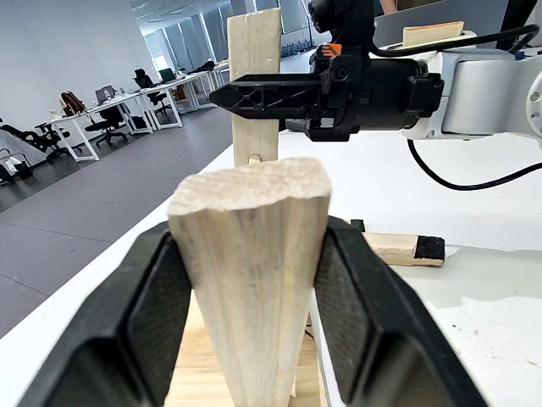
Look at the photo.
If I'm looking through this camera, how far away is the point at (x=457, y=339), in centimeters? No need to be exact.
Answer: Approximately 20cm.
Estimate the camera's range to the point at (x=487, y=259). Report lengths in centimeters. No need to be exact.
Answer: Roughly 26cm.
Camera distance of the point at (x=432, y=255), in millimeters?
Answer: Maybe 258mm.
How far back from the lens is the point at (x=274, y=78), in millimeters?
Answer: About 173mm from the camera.
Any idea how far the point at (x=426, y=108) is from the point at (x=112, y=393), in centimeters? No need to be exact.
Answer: About 22cm, straight-line.
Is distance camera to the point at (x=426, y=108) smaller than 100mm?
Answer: No.
